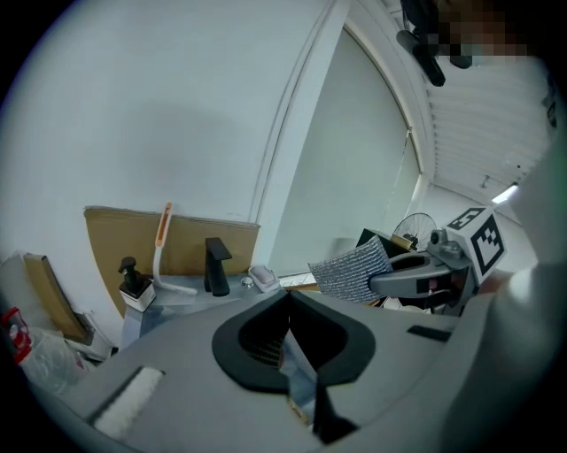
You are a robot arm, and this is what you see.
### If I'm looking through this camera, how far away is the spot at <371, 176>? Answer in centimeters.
110.4 centimeters

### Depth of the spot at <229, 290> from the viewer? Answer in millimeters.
280 millimeters

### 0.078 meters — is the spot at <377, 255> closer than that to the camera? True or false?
False

